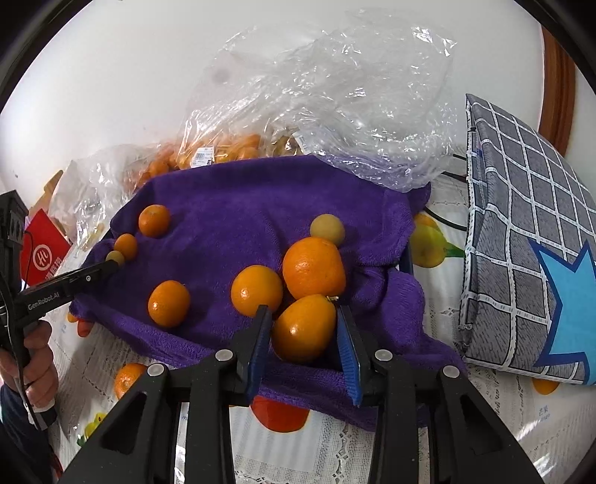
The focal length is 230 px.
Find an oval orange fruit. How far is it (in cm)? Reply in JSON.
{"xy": [311, 267], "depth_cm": 12.9}
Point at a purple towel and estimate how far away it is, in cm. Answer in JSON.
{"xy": [237, 216], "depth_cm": 22.9}
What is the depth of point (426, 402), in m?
0.061
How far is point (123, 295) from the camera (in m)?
0.182
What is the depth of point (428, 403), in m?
0.061
